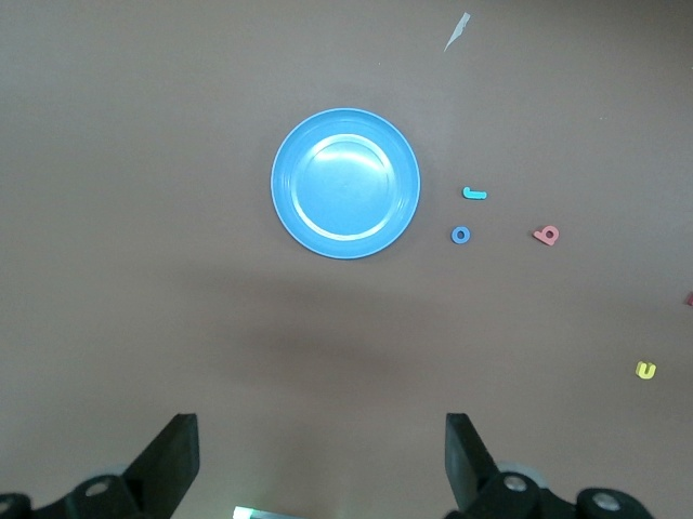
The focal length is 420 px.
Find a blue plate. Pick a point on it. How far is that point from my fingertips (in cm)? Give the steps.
Where the fingertips would meet: pixel (323, 422), depth ≈ 16.4 cm
Blue plate: pixel (344, 170), depth ≈ 57.0 cm
Ahead = object depth - fingertip depth = 57.0 - 16.4 = 40.6 cm
Right of the fingertips ≈ 0.4 cm
Down from the fingertips ≈ -19.0 cm
Straight-line distance = sqrt(ahead^2 + right^2 + down^2) = sqrt(40.6^2 + 0.4^2 + (-19.0)^2) = 44.8 cm
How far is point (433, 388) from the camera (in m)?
0.633
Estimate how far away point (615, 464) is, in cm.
65.9
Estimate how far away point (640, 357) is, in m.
0.629
